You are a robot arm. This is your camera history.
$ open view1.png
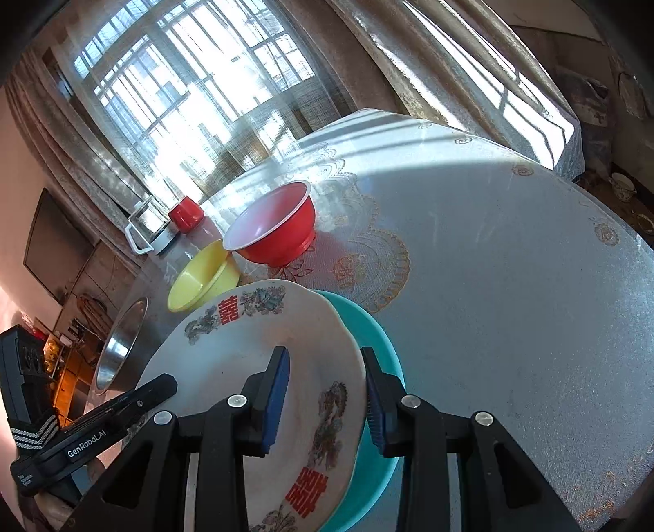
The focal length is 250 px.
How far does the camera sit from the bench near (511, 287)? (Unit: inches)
5.3 in
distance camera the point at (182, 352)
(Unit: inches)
7.3 in
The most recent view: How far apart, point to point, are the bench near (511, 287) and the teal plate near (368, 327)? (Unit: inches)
4.1 in
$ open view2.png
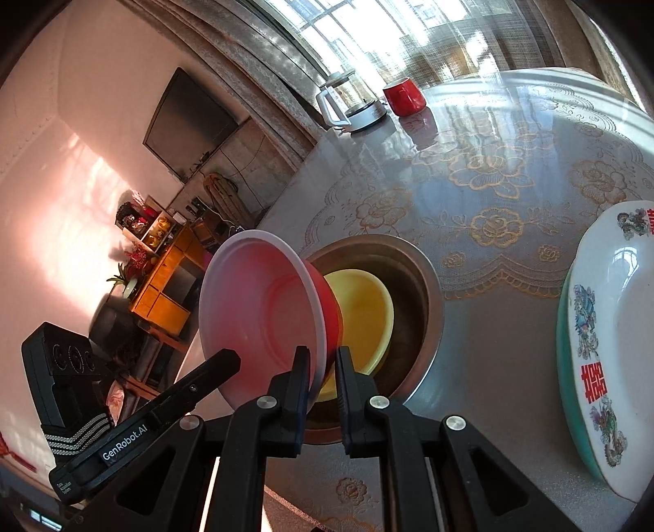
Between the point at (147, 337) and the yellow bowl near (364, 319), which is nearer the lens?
the yellow bowl near (364, 319)
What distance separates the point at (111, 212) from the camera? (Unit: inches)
86.0 in
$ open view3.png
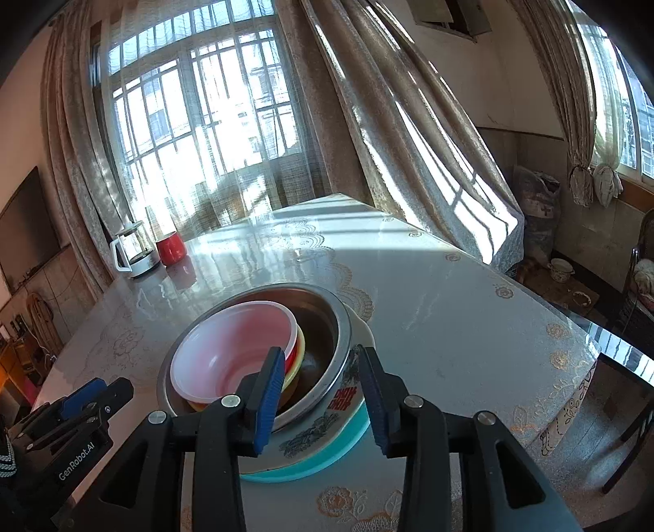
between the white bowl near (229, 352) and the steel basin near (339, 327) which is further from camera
the white bowl
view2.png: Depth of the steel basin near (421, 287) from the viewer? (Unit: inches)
6.4 in
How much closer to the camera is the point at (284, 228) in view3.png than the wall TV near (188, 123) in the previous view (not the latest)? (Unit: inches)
22.9 in
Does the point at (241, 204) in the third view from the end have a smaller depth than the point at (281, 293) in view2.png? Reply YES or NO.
NO
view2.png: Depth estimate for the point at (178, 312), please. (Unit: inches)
94.4 in
